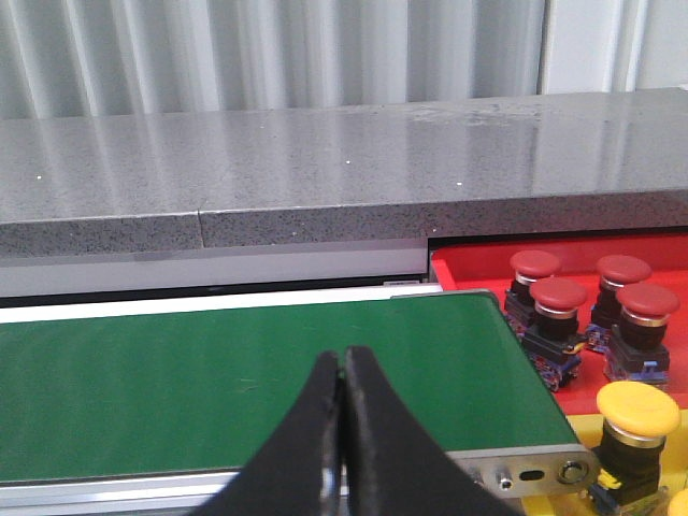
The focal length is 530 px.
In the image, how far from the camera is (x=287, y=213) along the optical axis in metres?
0.502

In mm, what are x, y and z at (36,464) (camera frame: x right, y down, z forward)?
(-147, 105, 257)

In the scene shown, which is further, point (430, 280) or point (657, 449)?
point (430, 280)

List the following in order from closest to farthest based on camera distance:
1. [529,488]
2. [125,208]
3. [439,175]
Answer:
[529,488] → [125,208] → [439,175]

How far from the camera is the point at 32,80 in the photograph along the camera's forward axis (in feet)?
3.036

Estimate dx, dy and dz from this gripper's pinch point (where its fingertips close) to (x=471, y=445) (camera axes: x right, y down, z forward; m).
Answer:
(0.059, 0.063, 0.137)

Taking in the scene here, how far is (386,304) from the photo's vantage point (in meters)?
0.375

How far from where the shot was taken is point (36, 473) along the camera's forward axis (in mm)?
252

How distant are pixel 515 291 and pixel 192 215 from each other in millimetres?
297

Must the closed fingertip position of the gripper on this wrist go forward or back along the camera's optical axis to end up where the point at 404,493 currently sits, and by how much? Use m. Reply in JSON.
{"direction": "back", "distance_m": 0.052}

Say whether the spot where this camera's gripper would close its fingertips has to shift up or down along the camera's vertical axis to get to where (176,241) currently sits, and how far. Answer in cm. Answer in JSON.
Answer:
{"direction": "up", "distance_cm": 3.6}

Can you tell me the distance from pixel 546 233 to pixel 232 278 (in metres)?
0.320

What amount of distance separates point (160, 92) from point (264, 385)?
0.772m

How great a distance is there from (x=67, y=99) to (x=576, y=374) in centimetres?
92.7

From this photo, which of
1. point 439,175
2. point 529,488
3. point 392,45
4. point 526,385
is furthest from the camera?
point 392,45

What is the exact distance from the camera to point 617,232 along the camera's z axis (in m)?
0.532

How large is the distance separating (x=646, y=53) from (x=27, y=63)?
1.057m

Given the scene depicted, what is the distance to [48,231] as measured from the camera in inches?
19.83

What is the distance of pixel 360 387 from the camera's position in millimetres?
94

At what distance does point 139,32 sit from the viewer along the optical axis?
2.963 feet

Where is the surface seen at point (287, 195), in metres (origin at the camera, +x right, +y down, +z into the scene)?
(-0.054, -0.051, 0.535)

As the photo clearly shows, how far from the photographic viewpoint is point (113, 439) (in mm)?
270

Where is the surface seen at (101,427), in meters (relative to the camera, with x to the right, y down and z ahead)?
(-0.125, 0.095, 0.279)

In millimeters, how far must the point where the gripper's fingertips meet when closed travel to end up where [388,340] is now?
223

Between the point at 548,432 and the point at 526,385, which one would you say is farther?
the point at 526,385

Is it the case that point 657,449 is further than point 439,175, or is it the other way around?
point 439,175

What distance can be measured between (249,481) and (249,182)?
0.525m
